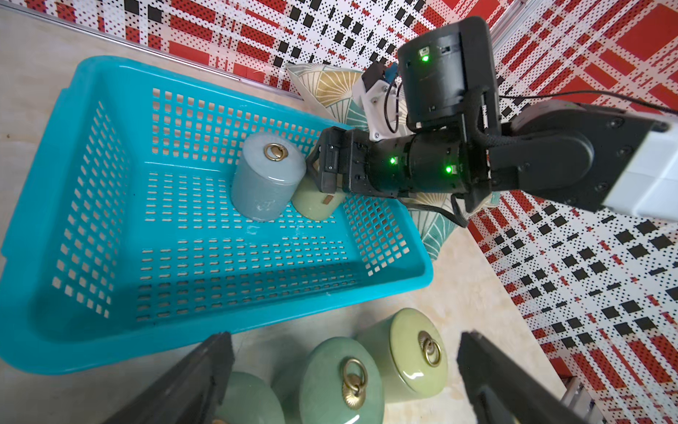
Which one's nearer, the spot at (468, 394) or the green glazed canisters located at (339, 385)?
It looks like the spot at (468, 394) is nearer.
Estimate the camera's range to the spot at (539, 376). Give it in centimetres.
48.0 centimetres.
Checking: how far is the spot at (150, 397) from my camera right now? Give it in centimetres.
6.6 centimetres, roughly.
How much distance separates the camera from the spot at (490, 54)? Give it in centimetres.
The depth is 16.8 centimetres.
Which one is less deep in the scene, the spot at (436, 318) or the spot at (209, 145)?
The spot at (209, 145) is in front.
Any idea how far the spot at (150, 397) is from the green glazed canisters located at (339, 385)? Give it in centimetres.
~16.3 centimetres
Along the viewing direction, how far away is the spot at (236, 198)? Give it in centimetres.
It's roughly 32.4 centimetres from the lens.
